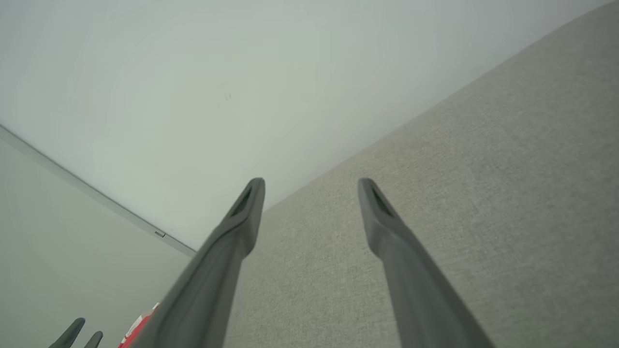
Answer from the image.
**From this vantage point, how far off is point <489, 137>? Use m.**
0.254

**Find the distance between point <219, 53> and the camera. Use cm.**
53.6

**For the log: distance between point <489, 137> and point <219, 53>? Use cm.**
54.3

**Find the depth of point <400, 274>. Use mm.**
68

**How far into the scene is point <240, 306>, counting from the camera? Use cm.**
35.2

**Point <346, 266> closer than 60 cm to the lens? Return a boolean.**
True

